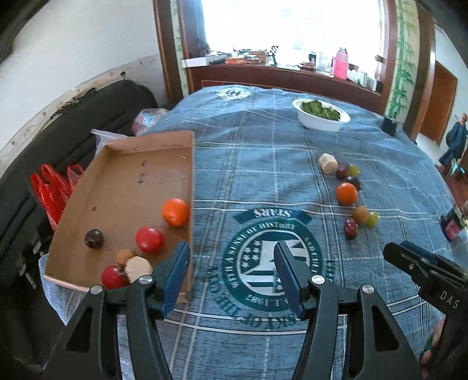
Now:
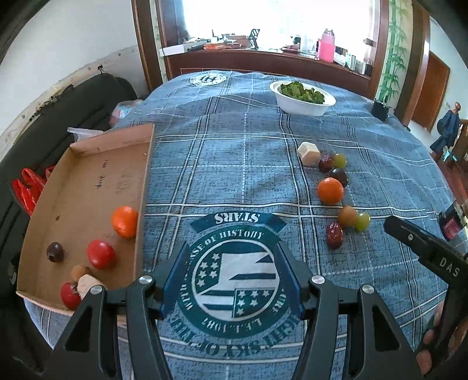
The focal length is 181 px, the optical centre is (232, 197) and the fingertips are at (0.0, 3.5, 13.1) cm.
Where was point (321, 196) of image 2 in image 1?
[339, 198]
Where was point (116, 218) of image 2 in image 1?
[168, 208]
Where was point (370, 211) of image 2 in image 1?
[379, 212]
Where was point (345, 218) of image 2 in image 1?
[358, 216]
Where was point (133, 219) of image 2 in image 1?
[185, 210]
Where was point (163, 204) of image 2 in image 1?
[208, 200]
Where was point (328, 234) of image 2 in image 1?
[346, 228]
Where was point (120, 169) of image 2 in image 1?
[161, 168]
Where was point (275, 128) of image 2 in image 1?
[299, 141]
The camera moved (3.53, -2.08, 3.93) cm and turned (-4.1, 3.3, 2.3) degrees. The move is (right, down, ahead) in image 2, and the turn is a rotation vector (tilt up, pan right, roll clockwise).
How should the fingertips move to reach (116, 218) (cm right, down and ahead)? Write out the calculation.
In image 1: (168, 208)
Lens distortion: too large to triangulate
Depth ≈ 16.2 cm
Right of the camera ≈ -12.2 cm
Down from the camera ≈ 2.1 cm
Offset = (right, down, depth) - fingertips = (-12.2, 2.1, 16.2) - (0.0, 3.5, 13.1) = (-12.2, -1.4, 3.1) cm
Would the fingertips close on that exact spot? no
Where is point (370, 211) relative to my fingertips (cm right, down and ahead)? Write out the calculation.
In image 1: (379, 212)
Lens distortion: large, but it has little effect on this depth
Without the rotation = (379, 212) rotated by (4.1, -3.3, -2.3) degrees = (362, 193)
Shift in y = 193 - 211 = -18 px
Pixels from centre = 193 - 197 = -4 px
Depth = (focal length * move down - pixels from centre * move ahead) / shift = (181 * (-2.08) - (-4) * 3.93) / (-18) = (-376.48 - (-15.72)) / (-18) = -360.76 / (-18) = 20.0 cm
Right of the camera ≈ 19.6 cm
Down from the camera ≈ 1.9 cm
Offset = (right, down, depth) - fingertips = (19.6, 1.9, 20.0) - (0.0, 3.5, 13.1) = (19.6, -1.6, 6.9) cm
Would the fingertips close on that exact spot? no
